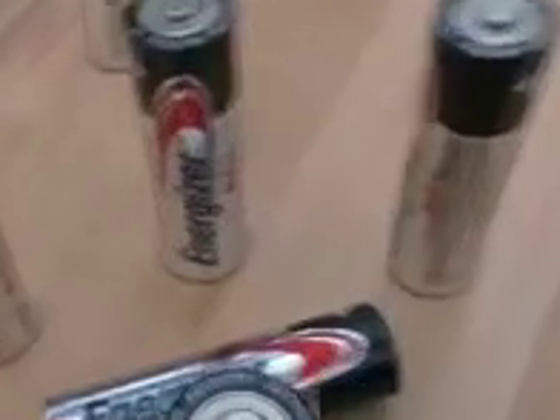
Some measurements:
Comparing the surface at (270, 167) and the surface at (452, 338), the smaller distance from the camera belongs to the surface at (452, 338).
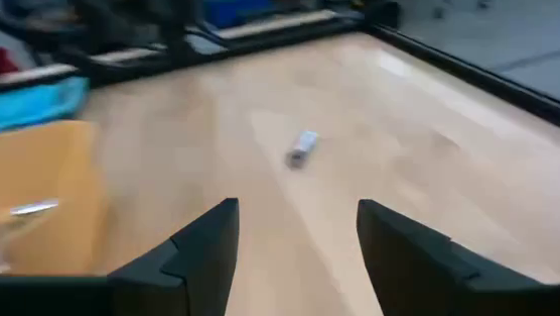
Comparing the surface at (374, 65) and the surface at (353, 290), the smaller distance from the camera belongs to the surface at (353, 290).
